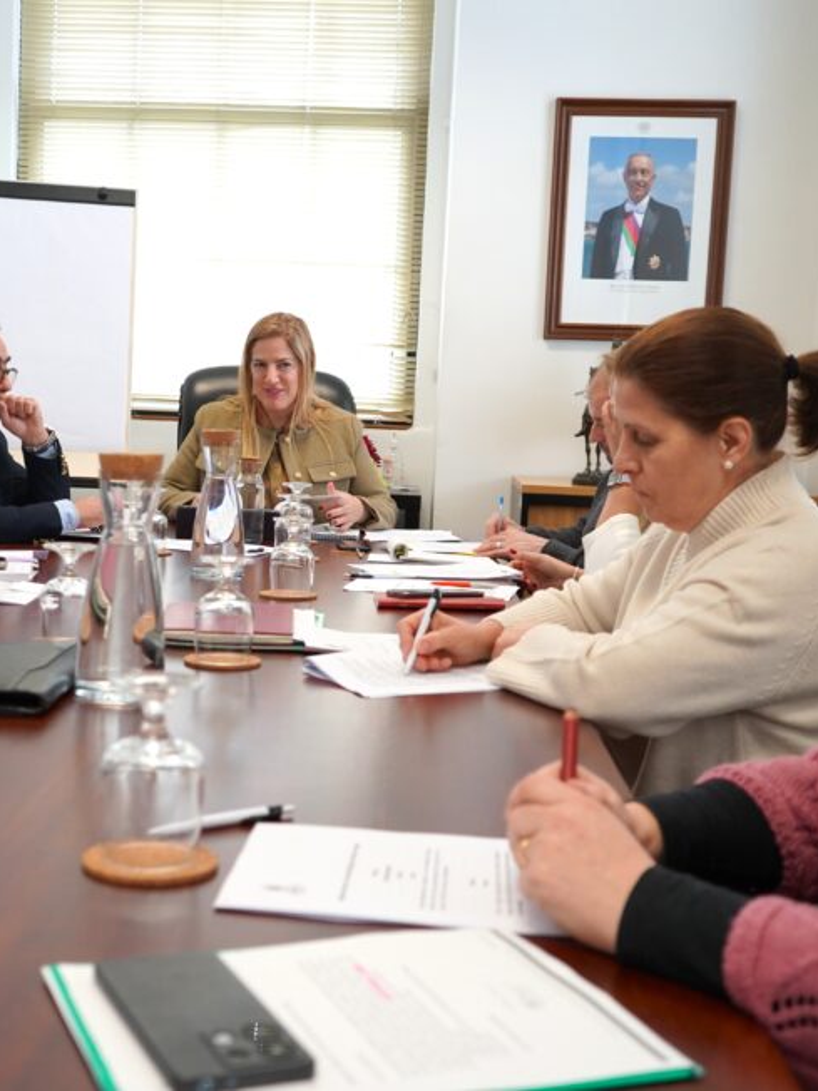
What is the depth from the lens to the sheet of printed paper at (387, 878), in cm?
93.2
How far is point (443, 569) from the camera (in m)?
2.795
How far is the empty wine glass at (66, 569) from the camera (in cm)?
216.0
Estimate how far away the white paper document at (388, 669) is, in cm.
165.2
